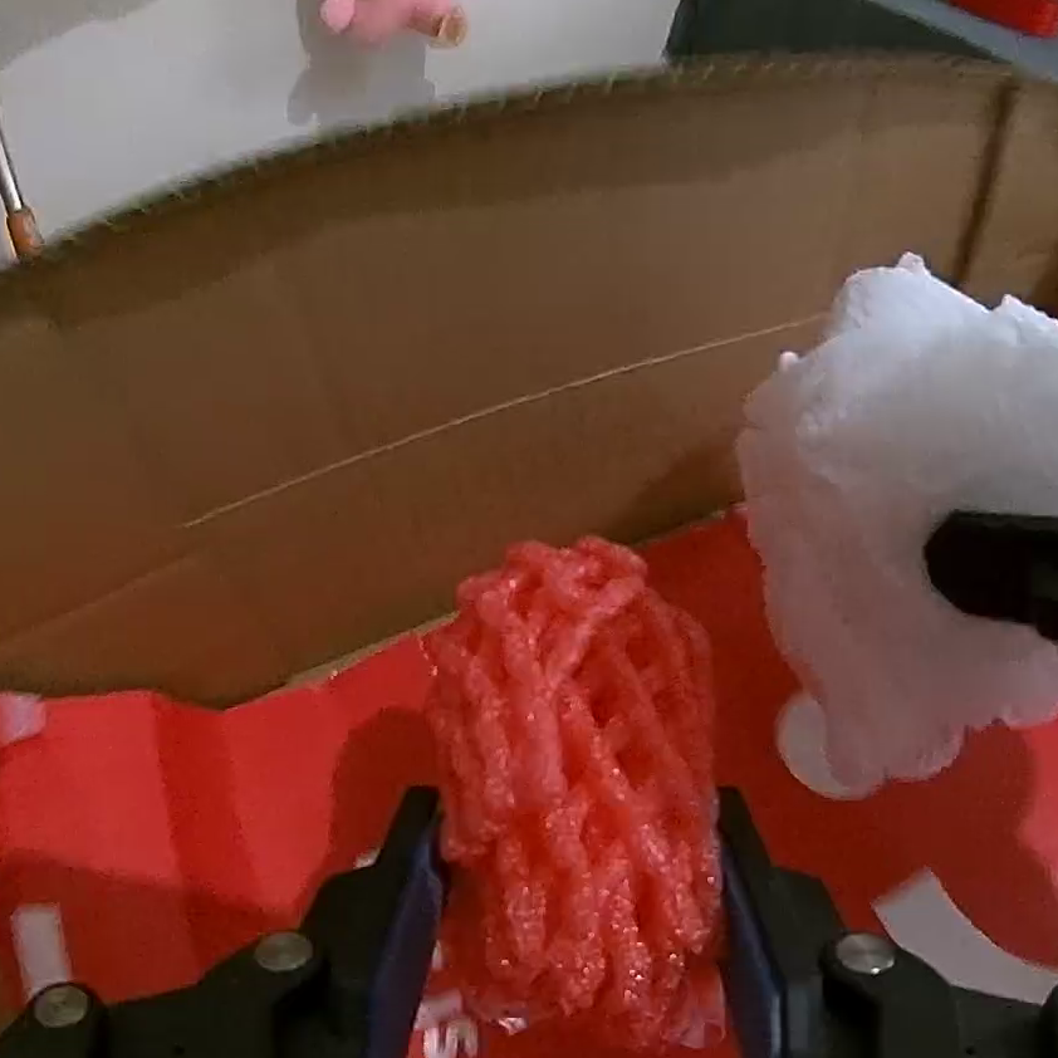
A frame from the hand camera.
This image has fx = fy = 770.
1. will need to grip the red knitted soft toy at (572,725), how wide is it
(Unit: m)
0.037 metres.
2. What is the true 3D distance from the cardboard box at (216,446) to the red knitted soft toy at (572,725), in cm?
9.1 centimetres.
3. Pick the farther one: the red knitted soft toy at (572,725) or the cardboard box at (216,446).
The cardboard box.
